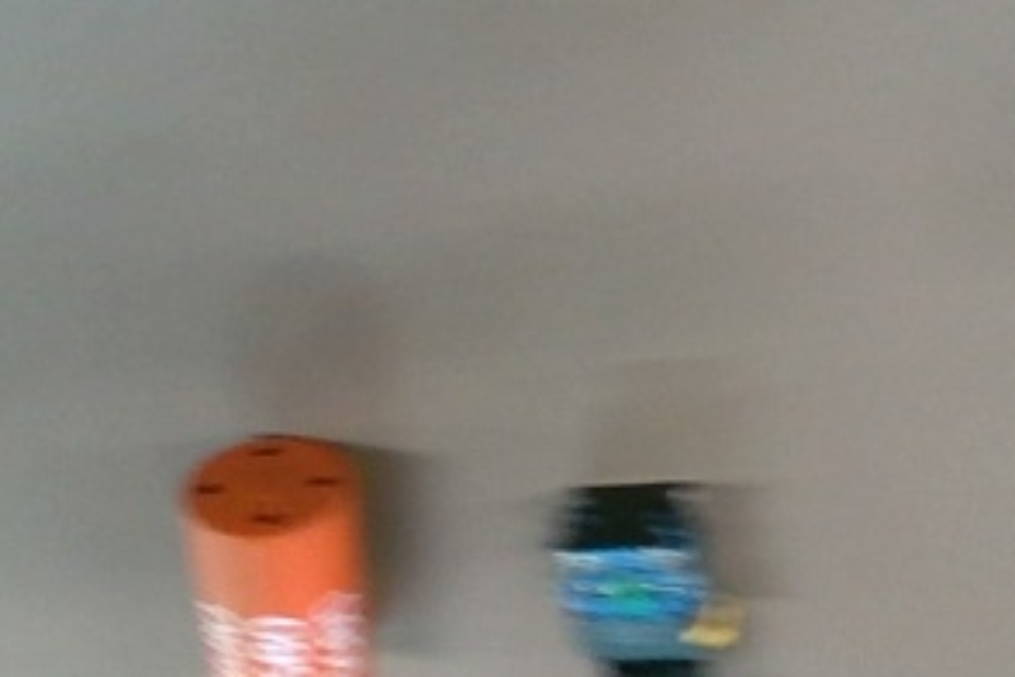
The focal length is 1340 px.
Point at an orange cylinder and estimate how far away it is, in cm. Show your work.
Pixel: (274, 502)
Endpoints: (195, 596), (368, 584)
Apparent size = √((368 - 195)² + (596 - 584)²) = 173 px
Actual size ≈ 4.6 cm
Depth = focal length · actual size / apparent size = 1340 · 4.6 / 173 = 35.6 cm
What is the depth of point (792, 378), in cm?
33.8
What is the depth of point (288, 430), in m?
0.376
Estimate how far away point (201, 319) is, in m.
0.360
